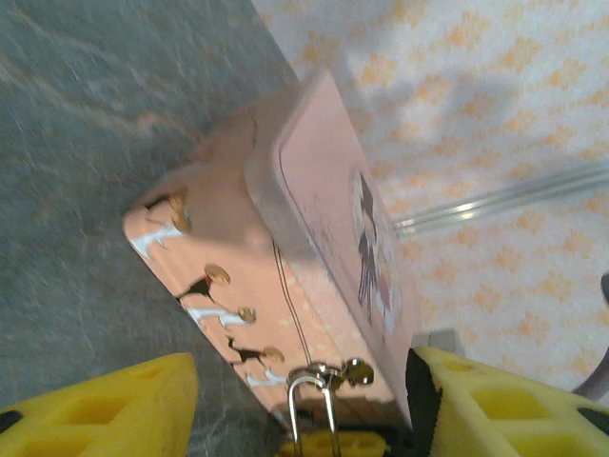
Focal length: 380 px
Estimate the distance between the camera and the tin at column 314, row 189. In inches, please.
6.9 in
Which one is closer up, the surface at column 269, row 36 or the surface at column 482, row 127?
The surface at column 269, row 36
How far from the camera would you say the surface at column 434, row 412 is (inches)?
3.1 in
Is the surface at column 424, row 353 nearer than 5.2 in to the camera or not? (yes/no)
Yes
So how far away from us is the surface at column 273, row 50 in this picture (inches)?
17.5 in
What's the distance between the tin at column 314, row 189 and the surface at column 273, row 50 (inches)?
13.1 in
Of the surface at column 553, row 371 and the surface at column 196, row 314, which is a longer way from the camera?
The surface at column 553, row 371
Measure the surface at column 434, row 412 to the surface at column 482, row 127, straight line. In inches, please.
26.4 in
